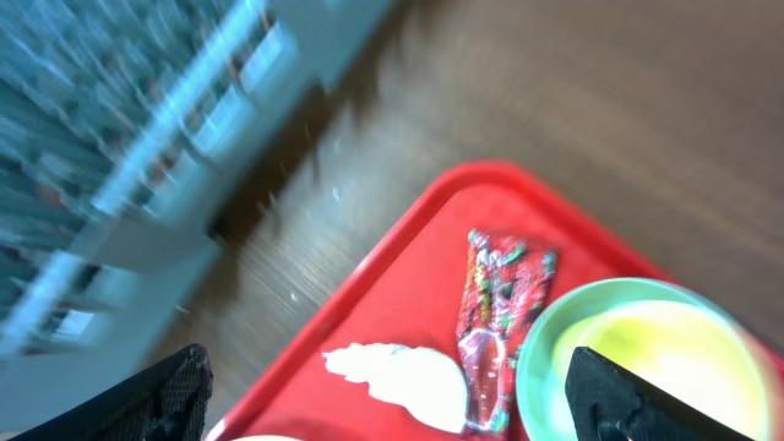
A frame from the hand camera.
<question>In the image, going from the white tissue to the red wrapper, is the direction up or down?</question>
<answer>up</answer>
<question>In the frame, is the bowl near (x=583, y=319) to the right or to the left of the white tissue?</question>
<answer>right</answer>
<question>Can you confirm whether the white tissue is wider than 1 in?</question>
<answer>Yes.</answer>
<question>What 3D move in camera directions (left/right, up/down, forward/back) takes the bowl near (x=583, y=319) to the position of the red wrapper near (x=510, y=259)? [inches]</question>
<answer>1.0 to the left / 1.1 up / 2.0 forward</answer>
